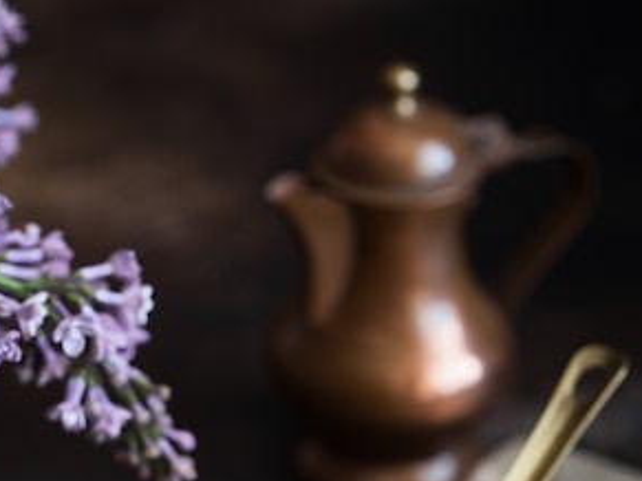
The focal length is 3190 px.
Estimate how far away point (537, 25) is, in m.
1.304
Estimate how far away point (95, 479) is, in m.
1.009
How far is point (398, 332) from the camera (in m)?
0.967
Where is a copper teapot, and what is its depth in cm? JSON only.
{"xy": [404, 290], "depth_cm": 96.6}
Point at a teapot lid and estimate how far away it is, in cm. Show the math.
Pixel: (398, 148)
Endpoints: (314, 162), (471, 135)
Size in pixels = √((471 - 314)² + (162 - 135)²) = 159 px
True size ≈ 4.7 cm
Depth = focal length × true size / size in pixels = 3190 × 4.7 / 159 = 94.3 cm
